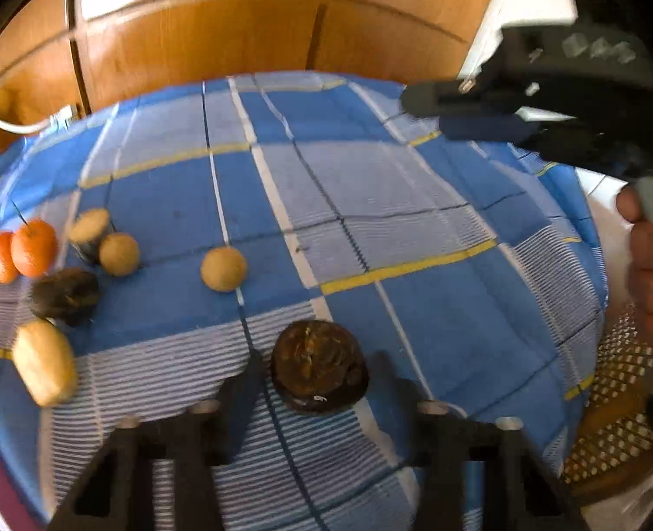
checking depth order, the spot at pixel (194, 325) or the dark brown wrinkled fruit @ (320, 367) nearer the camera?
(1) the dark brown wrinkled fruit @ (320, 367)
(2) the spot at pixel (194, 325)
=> 1
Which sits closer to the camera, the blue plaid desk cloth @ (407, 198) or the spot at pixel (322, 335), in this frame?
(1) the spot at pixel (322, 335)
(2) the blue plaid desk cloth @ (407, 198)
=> 1
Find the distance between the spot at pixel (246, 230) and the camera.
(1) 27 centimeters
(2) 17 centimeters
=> 2
